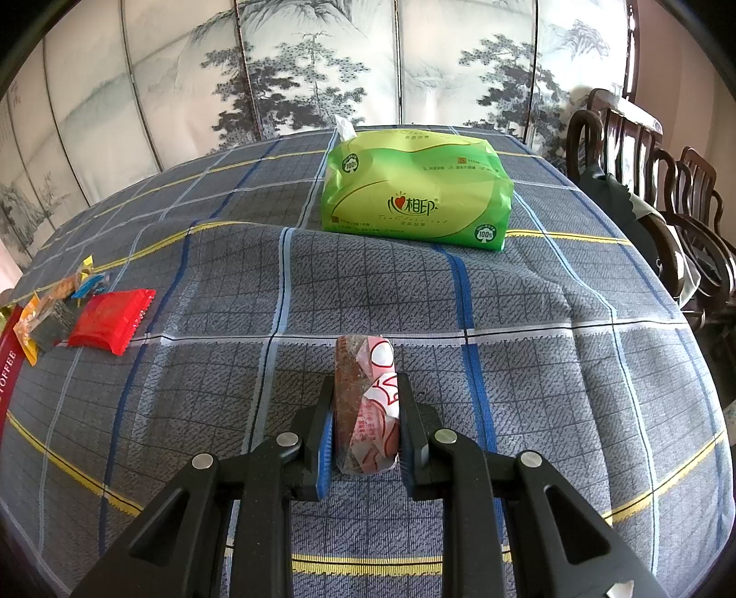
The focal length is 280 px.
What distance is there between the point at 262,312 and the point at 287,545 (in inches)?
5.13

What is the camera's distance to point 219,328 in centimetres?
15.0

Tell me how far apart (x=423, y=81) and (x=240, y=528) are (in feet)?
3.436

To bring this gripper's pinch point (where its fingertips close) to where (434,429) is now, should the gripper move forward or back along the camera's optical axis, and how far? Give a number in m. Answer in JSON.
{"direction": "back", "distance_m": 0.047}

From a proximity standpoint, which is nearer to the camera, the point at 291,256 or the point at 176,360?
the point at 176,360

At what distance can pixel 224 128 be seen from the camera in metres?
0.716

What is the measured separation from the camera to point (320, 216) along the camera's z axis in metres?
0.226

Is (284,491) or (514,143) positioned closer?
(284,491)

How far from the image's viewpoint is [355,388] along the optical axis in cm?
9.6

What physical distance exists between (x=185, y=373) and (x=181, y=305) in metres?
0.057

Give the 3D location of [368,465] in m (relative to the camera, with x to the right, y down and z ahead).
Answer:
(0.001, 0.053, 0.088)

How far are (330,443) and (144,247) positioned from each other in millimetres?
282

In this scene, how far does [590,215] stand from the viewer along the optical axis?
0.236 m

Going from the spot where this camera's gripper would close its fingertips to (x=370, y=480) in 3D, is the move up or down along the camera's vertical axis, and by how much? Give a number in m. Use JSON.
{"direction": "down", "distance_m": 0.033}

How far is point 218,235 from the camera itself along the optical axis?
205 millimetres

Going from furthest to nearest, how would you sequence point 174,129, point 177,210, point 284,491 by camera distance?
1. point 174,129
2. point 177,210
3. point 284,491

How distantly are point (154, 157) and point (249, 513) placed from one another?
122.3cm

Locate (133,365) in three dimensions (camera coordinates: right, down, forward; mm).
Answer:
(-149, 34, 135)

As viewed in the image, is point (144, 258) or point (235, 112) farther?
point (235, 112)

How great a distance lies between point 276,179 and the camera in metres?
0.282

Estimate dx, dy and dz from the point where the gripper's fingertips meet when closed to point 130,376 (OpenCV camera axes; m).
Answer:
(-0.150, 0.004, 0.000)

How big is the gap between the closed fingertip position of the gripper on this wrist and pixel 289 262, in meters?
0.093

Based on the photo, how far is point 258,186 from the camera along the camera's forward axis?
0.900 feet

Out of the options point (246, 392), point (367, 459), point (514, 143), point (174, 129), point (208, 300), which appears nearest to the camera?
point (367, 459)

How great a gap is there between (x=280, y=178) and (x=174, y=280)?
0.167 m

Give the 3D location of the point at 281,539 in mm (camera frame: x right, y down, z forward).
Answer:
(-18, 47, 43)

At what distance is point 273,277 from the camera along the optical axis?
17.0 centimetres
